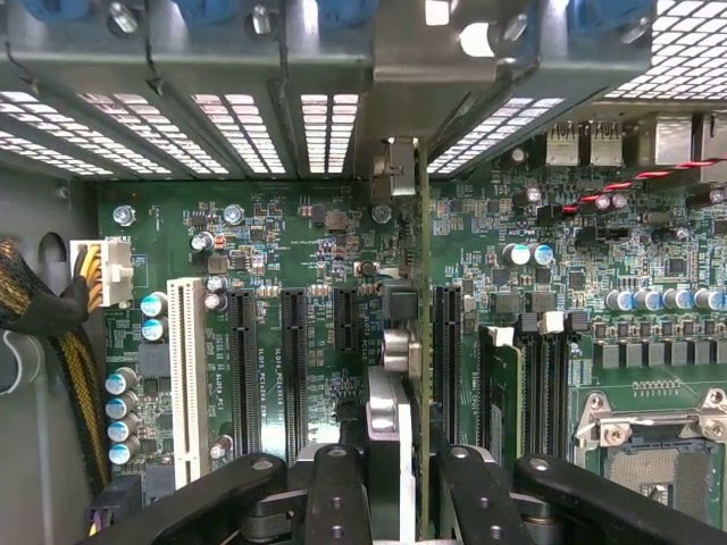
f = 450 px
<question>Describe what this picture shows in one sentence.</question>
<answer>A black gripper holds a part upright over a green motherboard inside an open metal computer case, with expansion slots, capacitors and cables around it.</answer>
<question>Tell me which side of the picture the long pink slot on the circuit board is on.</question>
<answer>Left, but the slot is off-white, not pink.</answer>
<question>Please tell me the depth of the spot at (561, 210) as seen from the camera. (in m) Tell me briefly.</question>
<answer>Approximately 0.174 meters.</answer>
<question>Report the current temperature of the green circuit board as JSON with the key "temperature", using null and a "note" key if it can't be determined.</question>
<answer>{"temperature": null, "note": "The photo can't show the board's temperature."}</answer>
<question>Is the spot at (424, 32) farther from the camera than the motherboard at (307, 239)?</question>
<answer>no</answer>
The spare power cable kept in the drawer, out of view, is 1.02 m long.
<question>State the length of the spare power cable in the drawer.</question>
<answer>The spare power cable is 1.02 m long.</answer>
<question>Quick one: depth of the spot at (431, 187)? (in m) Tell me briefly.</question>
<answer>Close to 0.182 meters.</answer>
